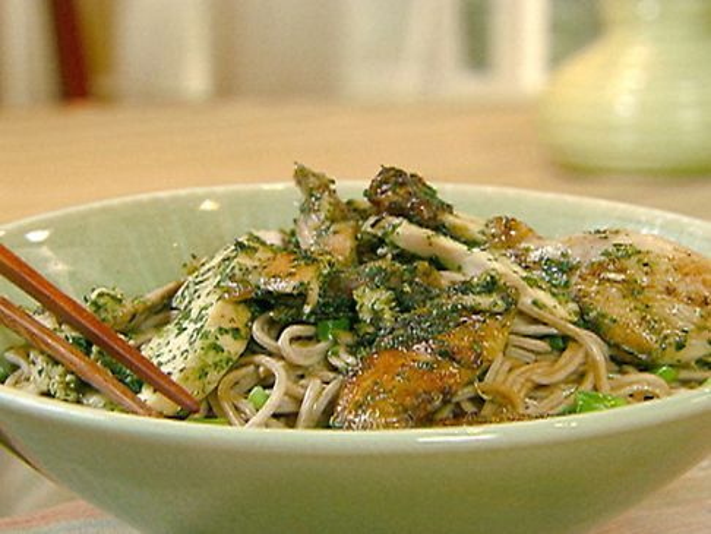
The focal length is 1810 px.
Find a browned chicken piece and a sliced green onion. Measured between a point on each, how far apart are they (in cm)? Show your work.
Browned chicken piece: at (398, 391), depth ≈ 58.1 cm
Sliced green onion: at (596, 401), depth ≈ 60.9 cm
Gap across the image ≈ 6.7 cm
Depth gap = 60.9 - 58.1 = 2.8 cm
Total distance = √(gap across the image² + depth gap²) = √(6.7² + 2.8²) = 7.3 cm
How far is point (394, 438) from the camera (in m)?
0.49
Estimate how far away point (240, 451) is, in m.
0.49
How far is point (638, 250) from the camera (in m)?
0.67
